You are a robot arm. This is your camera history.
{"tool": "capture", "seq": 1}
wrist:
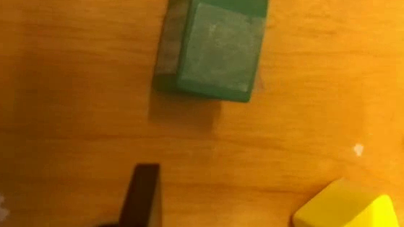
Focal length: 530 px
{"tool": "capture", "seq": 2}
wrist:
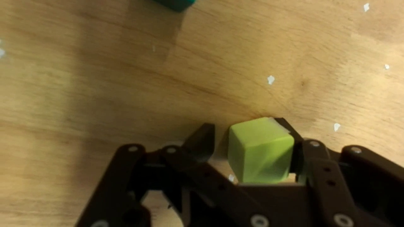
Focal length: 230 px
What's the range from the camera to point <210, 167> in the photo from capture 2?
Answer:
Measured from the camera, point <210, 167> in the photo from capture 2 is 9.9 cm away.
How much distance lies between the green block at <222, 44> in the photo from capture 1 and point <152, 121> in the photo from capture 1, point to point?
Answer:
The vector from the green block at <222, 44> in the photo from capture 1 to point <152, 121> in the photo from capture 1 has a length of 5.2 cm.
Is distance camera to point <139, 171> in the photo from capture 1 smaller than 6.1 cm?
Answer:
no
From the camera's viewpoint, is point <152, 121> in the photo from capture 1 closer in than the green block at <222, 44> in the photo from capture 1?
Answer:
no
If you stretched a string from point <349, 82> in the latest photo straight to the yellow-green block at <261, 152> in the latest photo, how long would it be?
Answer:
The estimated distance from the yellow-green block at <261, 152> in the latest photo to point <349, 82> in the latest photo is 10.0 cm.
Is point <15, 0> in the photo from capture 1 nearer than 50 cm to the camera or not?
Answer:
yes
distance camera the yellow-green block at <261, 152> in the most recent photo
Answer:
From the lens, the yellow-green block at <261, 152> in the most recent photo is about 14.1 cm away.
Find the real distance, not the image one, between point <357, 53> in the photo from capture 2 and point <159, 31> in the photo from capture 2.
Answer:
From point <357, 53> in the photo from capture 2 to point <159, 31> in the photo from capture 2 it is 14.7 cm.
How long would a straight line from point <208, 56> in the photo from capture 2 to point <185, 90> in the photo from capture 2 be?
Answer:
The 3D distance between point <208, 56> in the photo from capture 2 and point <185, 90> in the photo from capture 2 comes to 2.7 cm.
